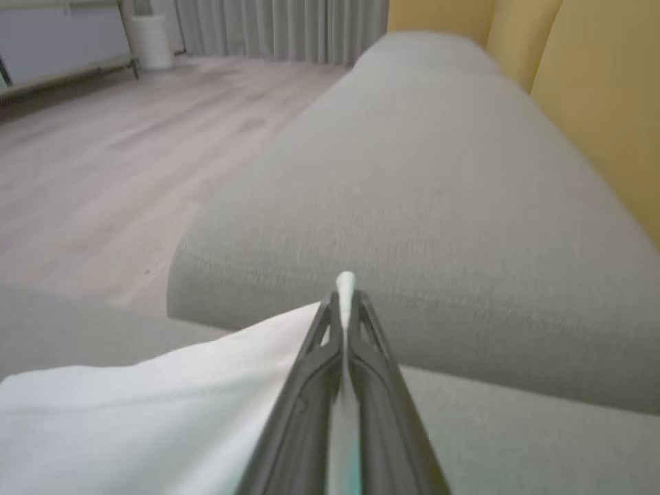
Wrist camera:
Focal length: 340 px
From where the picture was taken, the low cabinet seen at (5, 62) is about 168.2 cm away.
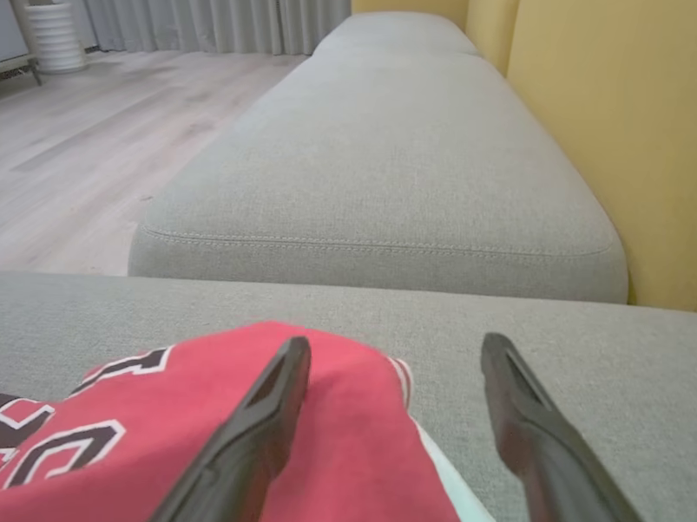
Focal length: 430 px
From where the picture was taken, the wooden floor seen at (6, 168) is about 154.8 cm away.
